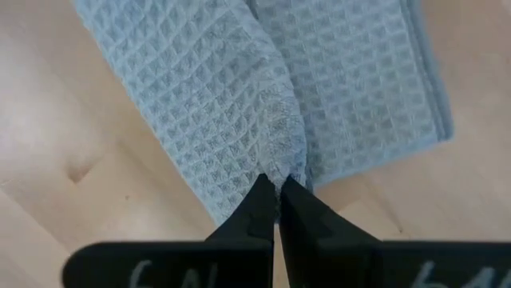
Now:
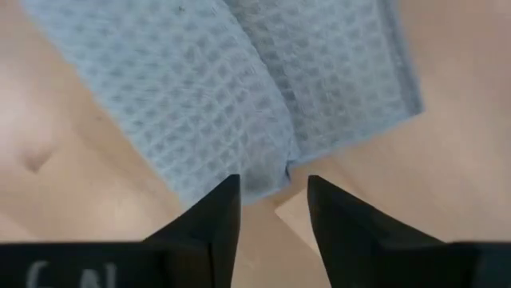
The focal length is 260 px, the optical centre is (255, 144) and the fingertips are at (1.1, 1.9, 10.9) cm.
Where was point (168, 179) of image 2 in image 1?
[196, 188]
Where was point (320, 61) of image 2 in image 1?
[351, 83]
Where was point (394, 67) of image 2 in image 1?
[425, 92]
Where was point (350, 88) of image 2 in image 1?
[382, 110]
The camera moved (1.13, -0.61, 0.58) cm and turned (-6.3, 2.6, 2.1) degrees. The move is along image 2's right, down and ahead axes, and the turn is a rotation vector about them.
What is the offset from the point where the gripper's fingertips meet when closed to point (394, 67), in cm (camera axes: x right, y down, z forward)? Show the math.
Same point in image 1: (425, 92)
Lens distortion: small
Corrected for the turn = (425, 92) rotated by (6.3, -2.6, -2.1) degrees = (411, 57)
Shift in x = 411 - 394 = 17 px
Pixels from centre = 411 - 255 = 156 px
Depth = (focal length × move right - pixels from centre × move ahead) / shift = (260 × 1.13 - 156 × 0.58) / 17 = (293.8 - 90.48) / 17 = 203.32 / 17 = 12.0 cm
Right of the camera = (x - centre x) × depth / focal length = (394 - 255) × 12.0 / 260 = 6.4 cm
Down from the camera = (y - centre y) × depth / focal length = (67 - 144) × 12.0 / 260 = -3.6 cm
Offset = (right, down, depth) - fingertips = (6.4, -3.6, 12.0) - (1.1, 1.9, 10.9) = (5.3, -5.5, 1.1) cm
Between the fingers? no
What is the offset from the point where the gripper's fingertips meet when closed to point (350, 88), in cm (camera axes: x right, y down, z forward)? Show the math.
Same point in image 1: (382, 110)
Lens distortion: small
Corrected for the turn = (382, 110) rotated by (6.3, -2.6, -2.1) degrees = (368, 77)
Shift in x = 368 - 350 = 18 px
Pixels from centre = 368 - 255 = 113 px
Depth = (focal length × move right - pixels from centre × move ahead) / shift = (260 × 1.13 - 113 × 0.58) / 18 = (293.8 - 65.54) / 18 = 228.26 / 18 = 12.7 cm
Right of the camera = (x - centre x) × depth / focal length = (350 - 255) × 12.7 / 260 = 4.6 cm
Down from the camera = (y - centre y) × depth / focal length = (88 - 144) × 12.7 / 260 = -2.7 cm
Offset = (right, down, depth) - fingertips = (4.6, -2.7, 12.7) - (1.1, 1.9, 10.9) = (3.5, -4.6, 1.8) cm
Between the fingers? no
